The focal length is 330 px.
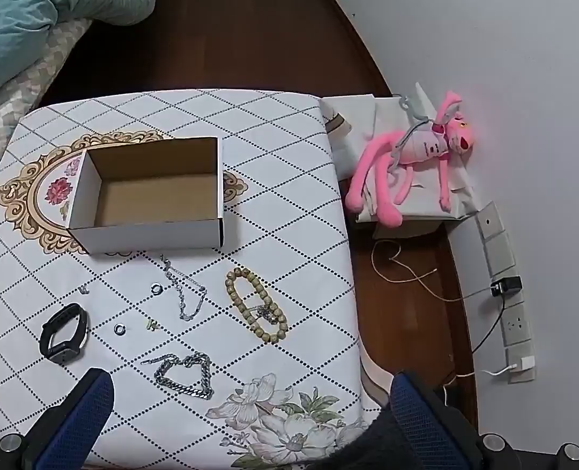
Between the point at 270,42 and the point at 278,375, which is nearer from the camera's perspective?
the point at 278,375

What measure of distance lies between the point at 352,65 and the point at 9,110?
54.45 inches

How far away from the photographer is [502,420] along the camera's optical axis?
605 millimetres

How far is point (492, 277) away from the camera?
0.725 metres

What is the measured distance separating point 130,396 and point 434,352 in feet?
2.685

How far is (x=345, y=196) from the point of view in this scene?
2.584 ft

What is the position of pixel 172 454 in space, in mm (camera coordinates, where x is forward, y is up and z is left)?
(280, -233, 121)

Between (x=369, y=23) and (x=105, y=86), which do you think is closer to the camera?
(x=105, y=86)

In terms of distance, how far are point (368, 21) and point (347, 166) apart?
0.985m

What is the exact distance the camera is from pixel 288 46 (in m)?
1.390

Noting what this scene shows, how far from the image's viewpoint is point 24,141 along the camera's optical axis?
42.9 centimetres

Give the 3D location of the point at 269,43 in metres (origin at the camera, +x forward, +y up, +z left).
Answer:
(1.381, 0.912, 0.069)

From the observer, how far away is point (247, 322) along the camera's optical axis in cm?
36.4

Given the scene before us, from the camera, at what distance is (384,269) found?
92.5 centimetres

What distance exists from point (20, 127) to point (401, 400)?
27.17 inches

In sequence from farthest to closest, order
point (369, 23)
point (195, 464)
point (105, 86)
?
point (369, 23) > point (105, 86) > point (195, 464)

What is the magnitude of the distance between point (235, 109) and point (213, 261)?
0.892 ft

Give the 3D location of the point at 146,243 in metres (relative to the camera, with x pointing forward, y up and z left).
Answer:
(0.361, -0.007, 0.166)

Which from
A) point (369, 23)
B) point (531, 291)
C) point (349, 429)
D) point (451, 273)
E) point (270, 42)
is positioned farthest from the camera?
point (270, 42)

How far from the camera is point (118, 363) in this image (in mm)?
314

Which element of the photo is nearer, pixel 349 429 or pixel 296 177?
pixel 349 429

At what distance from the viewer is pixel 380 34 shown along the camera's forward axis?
1204 mm

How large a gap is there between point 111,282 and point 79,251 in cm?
6.7
